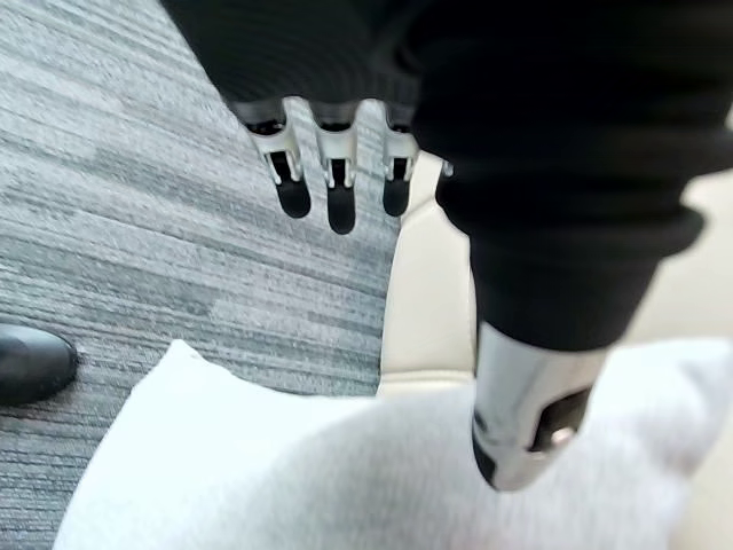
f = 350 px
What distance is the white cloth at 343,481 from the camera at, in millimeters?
109
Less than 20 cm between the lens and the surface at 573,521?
Yes.
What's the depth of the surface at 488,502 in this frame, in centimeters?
10.3
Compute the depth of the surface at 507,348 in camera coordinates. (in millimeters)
70
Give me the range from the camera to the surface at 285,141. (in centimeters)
14.4
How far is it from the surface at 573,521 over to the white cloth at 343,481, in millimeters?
74
